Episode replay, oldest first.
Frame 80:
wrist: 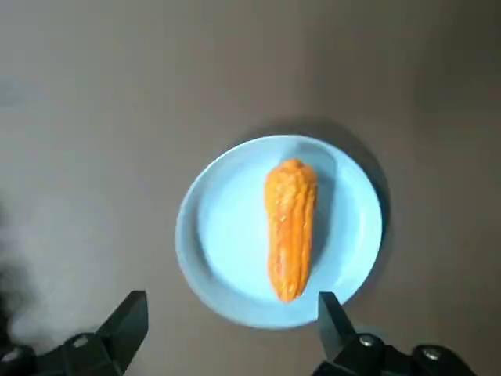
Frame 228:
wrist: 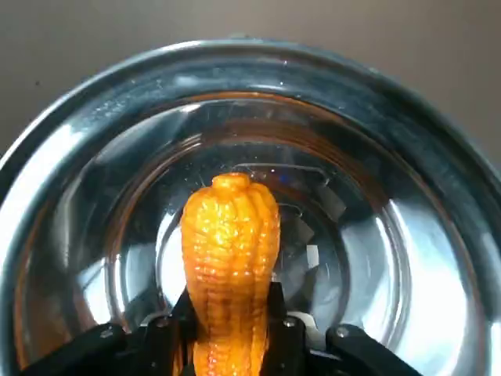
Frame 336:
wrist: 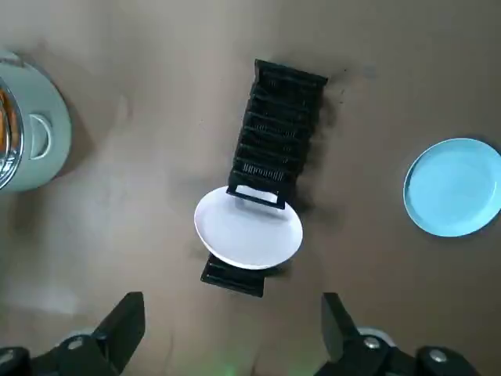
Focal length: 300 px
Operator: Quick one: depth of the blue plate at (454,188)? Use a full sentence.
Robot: The picture puts the blue plate at (454,188) at a depth of 56.6 centimetres.
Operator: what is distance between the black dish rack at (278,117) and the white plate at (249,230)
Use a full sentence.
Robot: The distance of the black dish rack at (278,117) from the white plate at (249,230) is about 20.3 centimetres.
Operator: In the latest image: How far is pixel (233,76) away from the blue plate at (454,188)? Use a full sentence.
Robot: In the real scene, pixel (233,76) and the blue plate at (454,188) are separated by 46.3 centimetres, point to point.
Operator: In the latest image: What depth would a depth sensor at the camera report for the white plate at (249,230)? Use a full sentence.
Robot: Seen from the camera, the white plate at (249,230) lies at a depth of 53.0 centimetres.
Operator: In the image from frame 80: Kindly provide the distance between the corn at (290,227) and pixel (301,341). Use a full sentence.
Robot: From the corn at (290,227) to pixel (301,341) it is 15.7 centimetres.
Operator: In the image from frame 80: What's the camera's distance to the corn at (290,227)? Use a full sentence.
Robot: The corn at (290,227) sits 24.6 centimetres from the camera.
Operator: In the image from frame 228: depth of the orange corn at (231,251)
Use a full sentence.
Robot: The camera is separated from the orange corn at (231,251) by 12.0 centimetres.
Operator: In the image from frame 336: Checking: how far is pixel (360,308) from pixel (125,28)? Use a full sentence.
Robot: The distance separating pixel (360,308) and pixel (125,28) is roughly 71.8 centimetres.
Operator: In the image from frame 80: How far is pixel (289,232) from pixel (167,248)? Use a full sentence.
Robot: Measured point to point, pixel (289,232) and pixel (167,248) are 12.0 centimetres apart.
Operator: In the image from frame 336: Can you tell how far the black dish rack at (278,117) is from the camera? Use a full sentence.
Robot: Looking through the camera, the black dish rack at (278,117) is about 52.9 centimetres away.
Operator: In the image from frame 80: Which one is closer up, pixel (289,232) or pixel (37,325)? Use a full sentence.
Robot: Of pixel (289,232) and pixel (37,325), the lower depth value goes to pixel (289,232).
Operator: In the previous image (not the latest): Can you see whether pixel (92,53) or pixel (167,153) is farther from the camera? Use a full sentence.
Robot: Between pixel (92,53) and pixel (167,153), the object deeper in the scene is pixel (92,53).
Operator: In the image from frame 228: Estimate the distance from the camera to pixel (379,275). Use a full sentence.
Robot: In camera coordinates, pixel (379,275) has a depth of 21.0 centimetres.
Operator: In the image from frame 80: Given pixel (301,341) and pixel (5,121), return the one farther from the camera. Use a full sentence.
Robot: Comparing how far pixel (301,341) and pixel (5,121) are from the camera, the farther is pixel (301,341).
